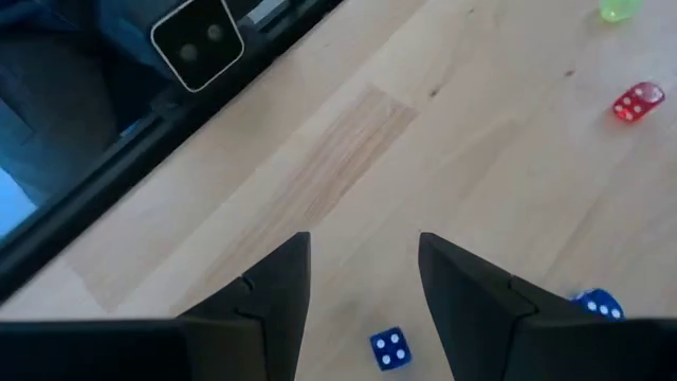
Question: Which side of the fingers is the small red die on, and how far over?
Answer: right: 14.0 centimeters

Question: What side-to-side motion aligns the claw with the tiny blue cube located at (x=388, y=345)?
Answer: right: 1.0 centimeters

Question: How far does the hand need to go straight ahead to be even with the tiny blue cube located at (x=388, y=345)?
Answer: approximately 0.9 centimeters

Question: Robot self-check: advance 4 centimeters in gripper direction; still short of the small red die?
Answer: yes

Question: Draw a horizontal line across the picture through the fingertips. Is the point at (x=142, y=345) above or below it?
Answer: below

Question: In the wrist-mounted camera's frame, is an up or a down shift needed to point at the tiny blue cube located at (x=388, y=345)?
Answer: down

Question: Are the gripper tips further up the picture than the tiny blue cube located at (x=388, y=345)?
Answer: yes

